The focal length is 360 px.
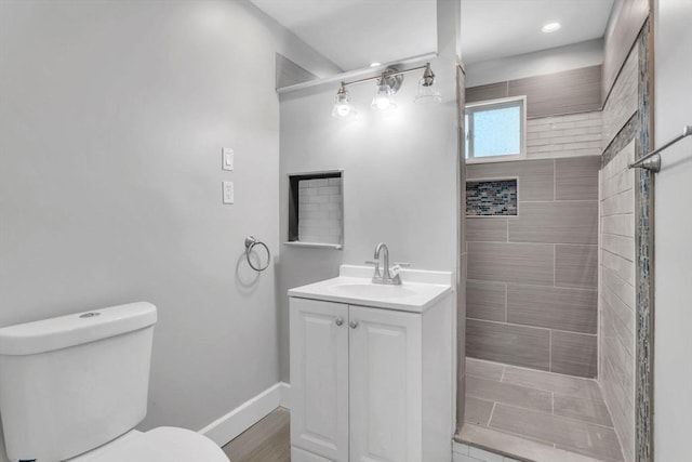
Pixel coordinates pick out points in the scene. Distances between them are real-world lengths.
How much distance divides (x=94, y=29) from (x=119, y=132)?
39cm

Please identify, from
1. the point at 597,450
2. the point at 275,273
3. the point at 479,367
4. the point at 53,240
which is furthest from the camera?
the point at 479,367

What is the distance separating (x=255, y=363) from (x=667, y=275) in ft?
6.57

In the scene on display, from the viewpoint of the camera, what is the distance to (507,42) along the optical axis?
2.67m

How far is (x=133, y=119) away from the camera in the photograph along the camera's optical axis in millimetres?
1568

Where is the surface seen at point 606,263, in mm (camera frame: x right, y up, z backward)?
(1692, -211, -2371)

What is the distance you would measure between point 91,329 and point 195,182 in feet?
2.83

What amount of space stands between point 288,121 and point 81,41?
117cm

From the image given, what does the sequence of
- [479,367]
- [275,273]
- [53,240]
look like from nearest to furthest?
[53,240] < [275,273] < [479,367]

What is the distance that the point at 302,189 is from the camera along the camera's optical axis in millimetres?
2422

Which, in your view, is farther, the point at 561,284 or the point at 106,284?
the point at 561,284

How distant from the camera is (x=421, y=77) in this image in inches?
76.3

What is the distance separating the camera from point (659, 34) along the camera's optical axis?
1.21m

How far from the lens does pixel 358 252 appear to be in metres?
2.18

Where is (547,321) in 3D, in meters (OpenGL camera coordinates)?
(1.53, -0.69, -2.77)

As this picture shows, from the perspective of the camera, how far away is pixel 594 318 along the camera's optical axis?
2633mm

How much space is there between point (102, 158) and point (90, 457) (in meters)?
1.07

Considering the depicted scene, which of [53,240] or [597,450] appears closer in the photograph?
[53,240]

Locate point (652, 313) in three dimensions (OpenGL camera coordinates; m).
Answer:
(1.08, -0.29, -1.28)

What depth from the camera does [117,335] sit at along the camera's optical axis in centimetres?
130

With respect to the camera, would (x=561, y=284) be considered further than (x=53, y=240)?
Yes

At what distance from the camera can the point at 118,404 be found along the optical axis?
4.23 feet

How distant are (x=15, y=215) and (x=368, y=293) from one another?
1.51 meters
